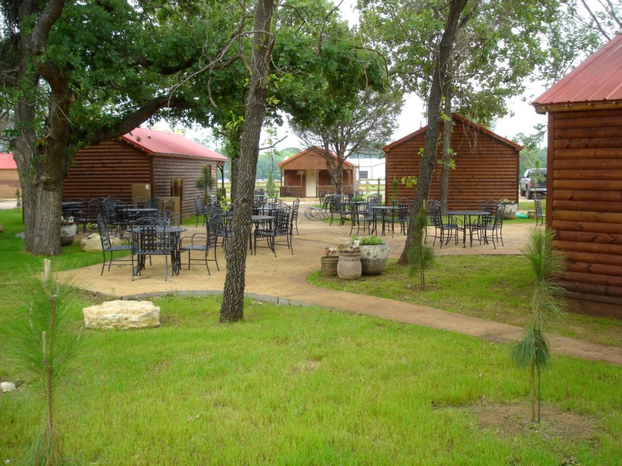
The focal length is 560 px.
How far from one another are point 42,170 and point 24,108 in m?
1.41

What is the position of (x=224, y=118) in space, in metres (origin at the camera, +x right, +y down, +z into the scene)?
(-1.89, -2.51, 12.13)

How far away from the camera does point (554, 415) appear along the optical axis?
3.91 meters

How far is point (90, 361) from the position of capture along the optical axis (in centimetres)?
482

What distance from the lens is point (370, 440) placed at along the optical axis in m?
3.41

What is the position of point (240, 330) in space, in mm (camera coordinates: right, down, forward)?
(-761, 1057, 6035)

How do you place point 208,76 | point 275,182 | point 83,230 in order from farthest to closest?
point 275,182 > point 83,230 > point 208,76

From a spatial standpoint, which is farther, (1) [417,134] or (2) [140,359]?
(1) [417,134]

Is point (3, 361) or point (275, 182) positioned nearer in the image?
point (3, 361)

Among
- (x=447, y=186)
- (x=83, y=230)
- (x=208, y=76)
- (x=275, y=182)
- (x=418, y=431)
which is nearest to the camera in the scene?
(x=418, y=431)

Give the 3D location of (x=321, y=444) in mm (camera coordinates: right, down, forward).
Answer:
(60, 1262, 3318)

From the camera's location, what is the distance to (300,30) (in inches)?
535

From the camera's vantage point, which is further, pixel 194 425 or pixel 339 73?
pixel 339 73

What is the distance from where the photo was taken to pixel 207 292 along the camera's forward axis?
8125 millimetres

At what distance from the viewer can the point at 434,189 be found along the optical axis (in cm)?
2341

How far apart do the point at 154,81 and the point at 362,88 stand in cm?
484

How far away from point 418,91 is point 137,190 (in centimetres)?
1160

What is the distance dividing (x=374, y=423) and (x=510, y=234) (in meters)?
13.6

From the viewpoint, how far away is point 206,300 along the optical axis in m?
7.73

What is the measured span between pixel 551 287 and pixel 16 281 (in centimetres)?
778

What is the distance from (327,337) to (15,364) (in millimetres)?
2813

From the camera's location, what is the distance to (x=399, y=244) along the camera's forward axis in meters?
13.9

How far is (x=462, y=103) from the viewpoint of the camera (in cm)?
2291
